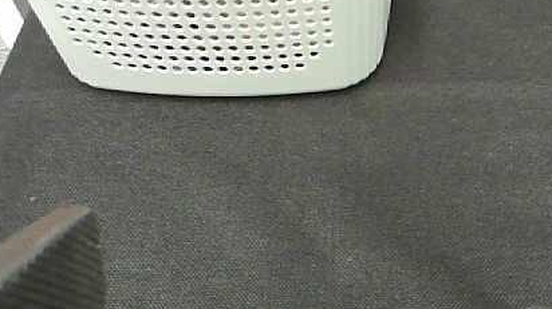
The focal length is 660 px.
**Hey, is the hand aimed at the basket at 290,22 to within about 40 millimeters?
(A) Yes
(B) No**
B

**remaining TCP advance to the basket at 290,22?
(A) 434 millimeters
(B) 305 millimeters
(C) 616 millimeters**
B

